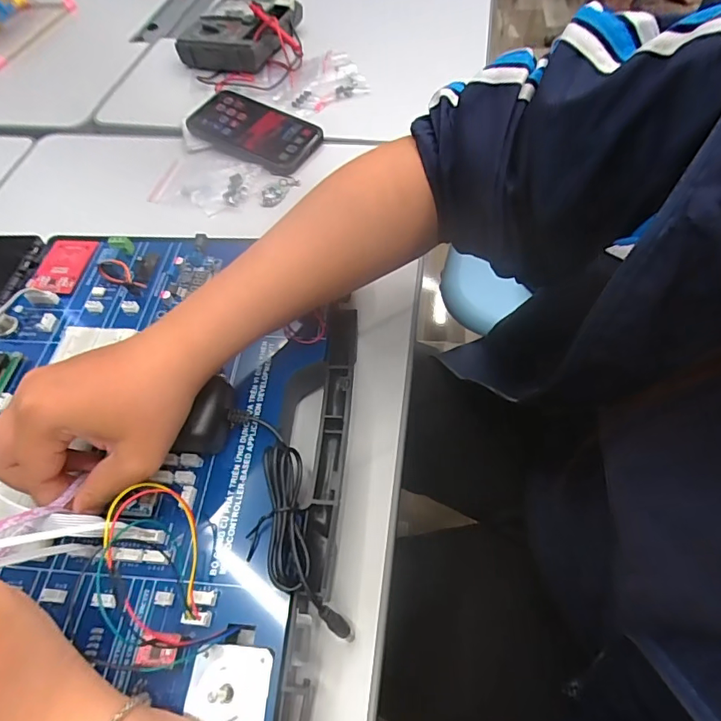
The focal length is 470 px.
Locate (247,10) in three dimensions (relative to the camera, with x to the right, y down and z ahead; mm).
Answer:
(-152, -469, 630)

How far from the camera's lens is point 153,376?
0.25 m

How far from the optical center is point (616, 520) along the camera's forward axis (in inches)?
9.50

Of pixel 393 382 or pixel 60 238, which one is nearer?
pixel 393 382

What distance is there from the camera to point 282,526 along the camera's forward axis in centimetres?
27.4

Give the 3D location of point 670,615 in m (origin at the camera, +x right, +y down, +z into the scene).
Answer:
(0.134, 0.110, 0.203)

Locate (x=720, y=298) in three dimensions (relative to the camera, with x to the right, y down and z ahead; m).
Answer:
(0.136, -0.024, 0.177)

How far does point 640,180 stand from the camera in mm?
215

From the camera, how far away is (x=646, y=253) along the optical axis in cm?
19.3

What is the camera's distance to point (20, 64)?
0.68 metres

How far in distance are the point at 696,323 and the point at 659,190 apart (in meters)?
0.07

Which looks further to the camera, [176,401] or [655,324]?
[176,401]

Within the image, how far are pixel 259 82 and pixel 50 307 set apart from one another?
40.3cm

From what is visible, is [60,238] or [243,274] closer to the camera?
[243,274]

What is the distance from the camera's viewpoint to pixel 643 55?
209 mm

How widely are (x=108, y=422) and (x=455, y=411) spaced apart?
34.8cm

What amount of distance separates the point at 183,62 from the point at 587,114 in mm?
623

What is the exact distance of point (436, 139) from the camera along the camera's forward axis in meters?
0.29

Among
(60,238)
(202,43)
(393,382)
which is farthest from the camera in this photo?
(202,43)

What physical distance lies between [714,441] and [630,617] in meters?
0.09

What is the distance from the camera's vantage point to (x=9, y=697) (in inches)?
7.19

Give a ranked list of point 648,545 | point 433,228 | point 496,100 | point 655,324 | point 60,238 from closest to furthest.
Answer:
point 655,324 < point 648,545 < point 496,100 < point 433,228 < point 60,238

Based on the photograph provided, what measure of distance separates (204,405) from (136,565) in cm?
10.0
